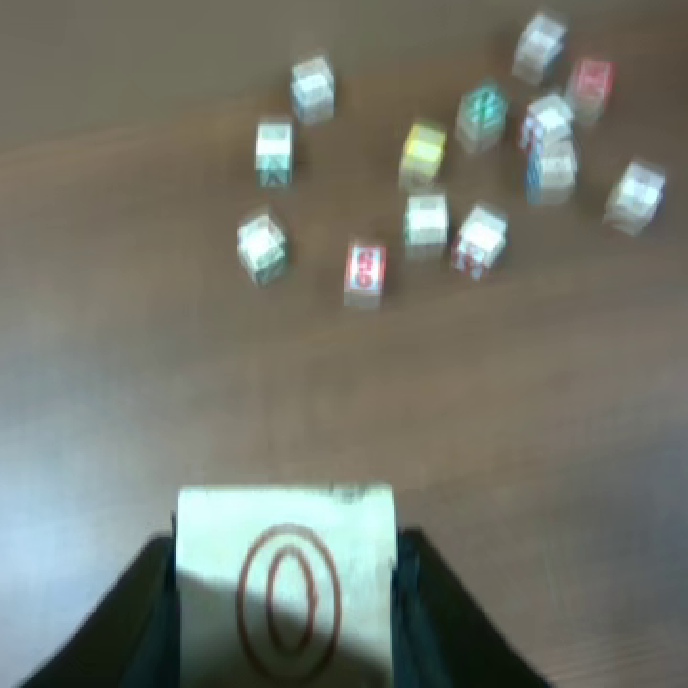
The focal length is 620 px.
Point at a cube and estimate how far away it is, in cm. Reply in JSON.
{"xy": [482, 232], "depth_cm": 49.9}
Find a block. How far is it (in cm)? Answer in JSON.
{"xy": [367, 255], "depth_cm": 49.2}
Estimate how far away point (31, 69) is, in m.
0.50
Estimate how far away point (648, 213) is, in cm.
49.7
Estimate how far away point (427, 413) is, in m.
0.48
